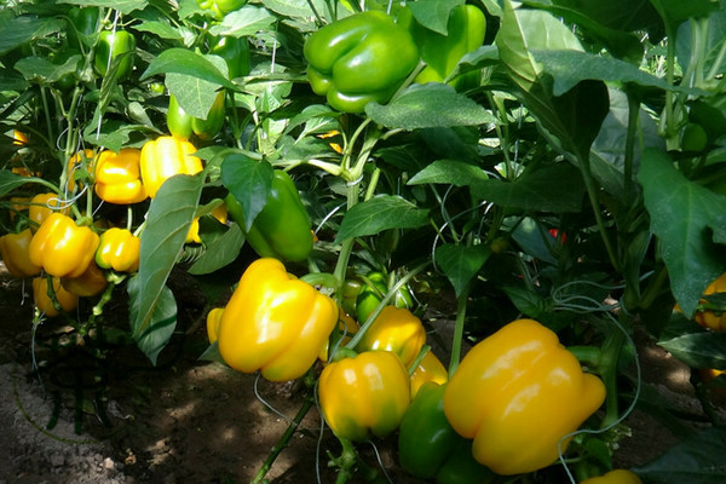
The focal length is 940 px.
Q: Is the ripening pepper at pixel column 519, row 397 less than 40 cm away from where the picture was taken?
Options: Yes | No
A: No
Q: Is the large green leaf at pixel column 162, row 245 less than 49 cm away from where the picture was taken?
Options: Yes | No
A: No
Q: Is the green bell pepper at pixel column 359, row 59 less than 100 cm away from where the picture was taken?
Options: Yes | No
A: Yes
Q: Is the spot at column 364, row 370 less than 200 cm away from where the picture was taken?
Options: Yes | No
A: Yes
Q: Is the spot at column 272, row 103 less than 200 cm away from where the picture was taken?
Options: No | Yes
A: Yes
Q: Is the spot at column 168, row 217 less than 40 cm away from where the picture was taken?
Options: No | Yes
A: No
